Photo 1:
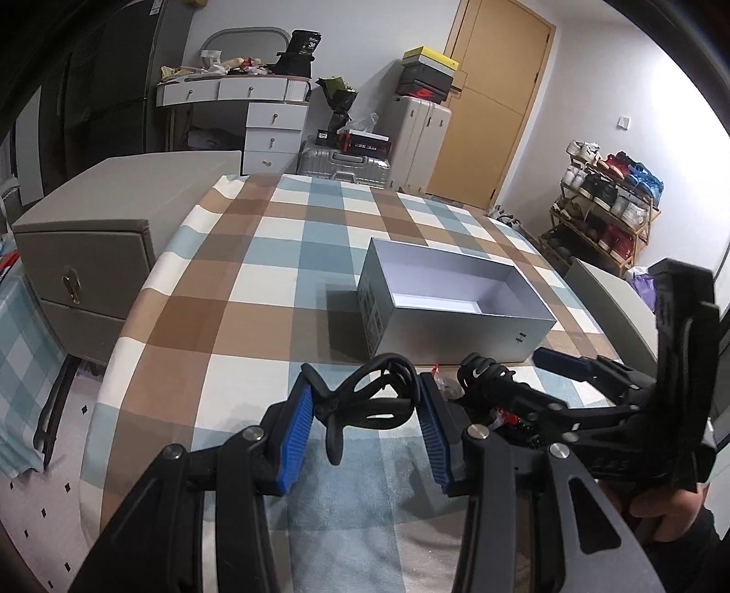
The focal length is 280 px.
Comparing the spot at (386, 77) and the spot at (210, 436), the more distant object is the spot at (386, 77).
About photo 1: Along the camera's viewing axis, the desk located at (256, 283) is 268 mm out.
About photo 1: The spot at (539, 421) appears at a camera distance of 125 mm.
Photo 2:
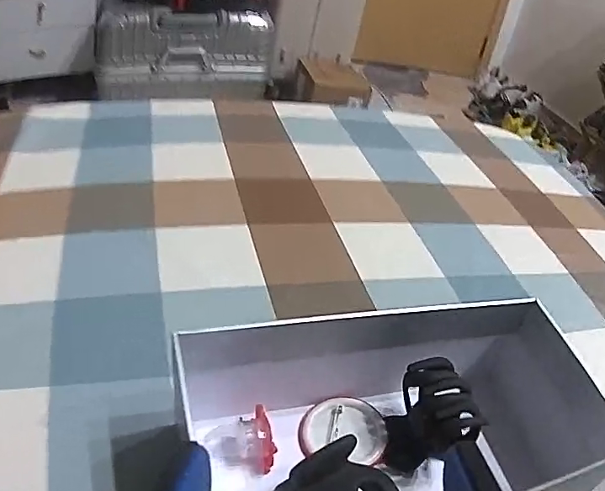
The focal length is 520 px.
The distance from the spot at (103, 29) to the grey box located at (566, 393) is 1334 mm.
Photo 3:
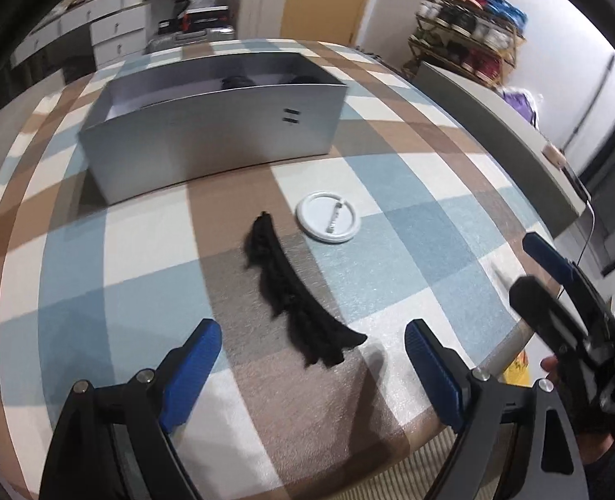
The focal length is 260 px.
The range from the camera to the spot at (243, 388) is 104 mm.
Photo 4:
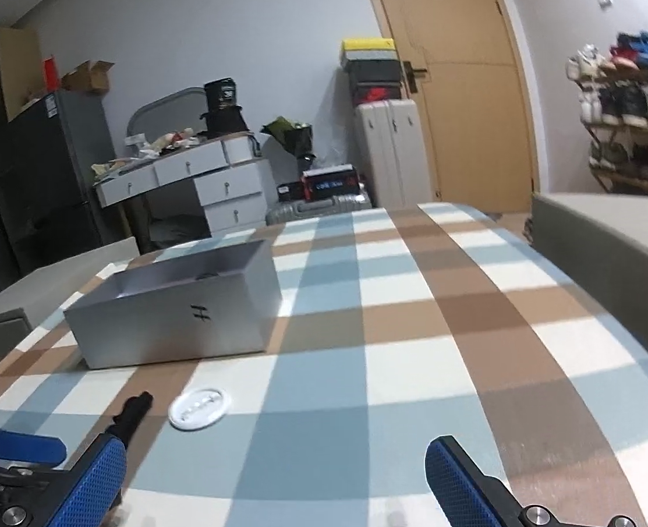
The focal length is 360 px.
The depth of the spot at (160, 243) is 1985 mm.
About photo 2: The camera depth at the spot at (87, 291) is 287 mm.
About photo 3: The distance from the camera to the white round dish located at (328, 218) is 164 mm.
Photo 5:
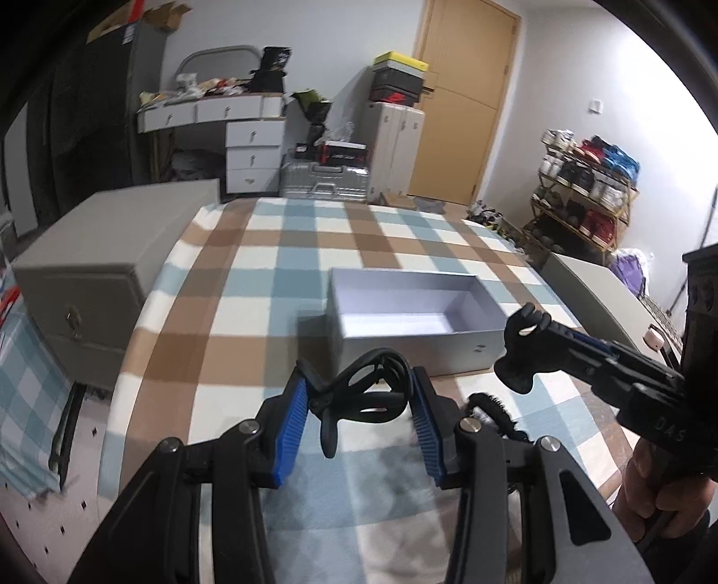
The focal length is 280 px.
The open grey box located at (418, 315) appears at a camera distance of 340 mm.
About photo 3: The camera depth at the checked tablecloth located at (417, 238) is 173 mm.
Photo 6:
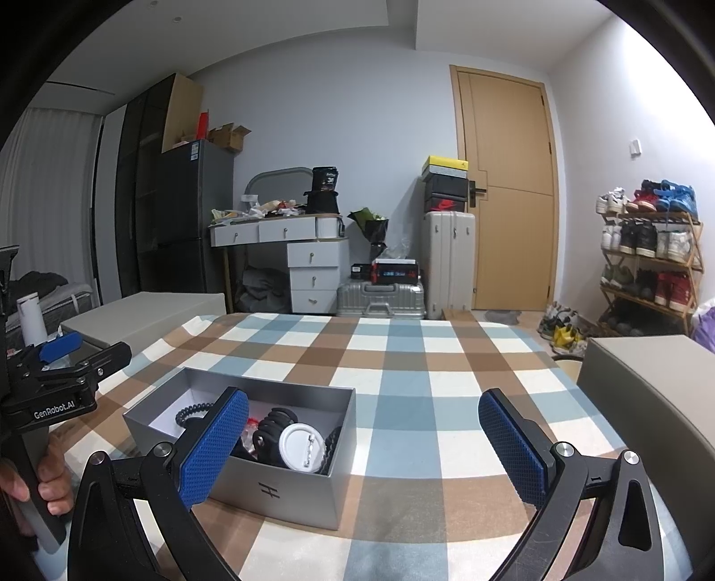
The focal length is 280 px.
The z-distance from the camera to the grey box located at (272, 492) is 137 mm.
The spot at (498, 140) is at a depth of 1724 mm.
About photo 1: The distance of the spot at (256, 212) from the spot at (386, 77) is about 1887 mm.
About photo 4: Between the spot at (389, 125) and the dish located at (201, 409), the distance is 1642 mm.
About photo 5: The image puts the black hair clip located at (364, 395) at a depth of 103 mm.
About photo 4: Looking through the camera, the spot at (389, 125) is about 1606 mm away.
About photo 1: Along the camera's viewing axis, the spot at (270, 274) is 283 mm out.
